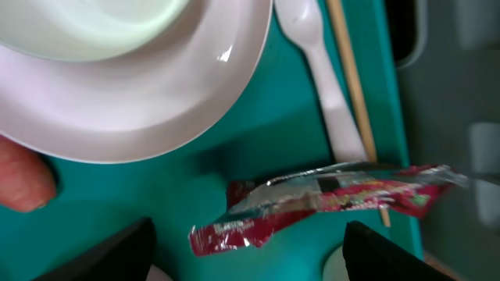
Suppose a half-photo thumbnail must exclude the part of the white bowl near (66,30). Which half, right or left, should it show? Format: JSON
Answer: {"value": "right"}
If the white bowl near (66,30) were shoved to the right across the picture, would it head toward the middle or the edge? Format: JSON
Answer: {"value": "the middle"}
